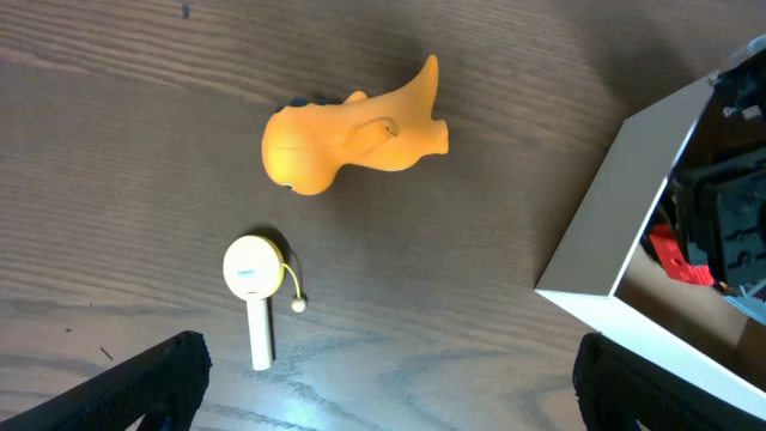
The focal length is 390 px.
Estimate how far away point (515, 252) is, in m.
0.337
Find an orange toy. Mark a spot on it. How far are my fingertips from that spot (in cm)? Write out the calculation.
Where the fingertips would meet: pixel (382, 353), depth ≈ 9.5 cm
Orange toy: pixel (378, 132), depth ≈ 26.1 cm
Forward = object depth − fingertip depth = 26.1 − 9.5 = 16.6 cm
Right of the fingertips ≈ -0.4 cm
Down from the fingertips ≈ -9.0 cm
Total distance = √(forward² + right² + down²) = √(16.6² + (-0.4)² + (-9.0)²) = 18.9 cm
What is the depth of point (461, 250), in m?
0.333
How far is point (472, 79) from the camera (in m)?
0.356
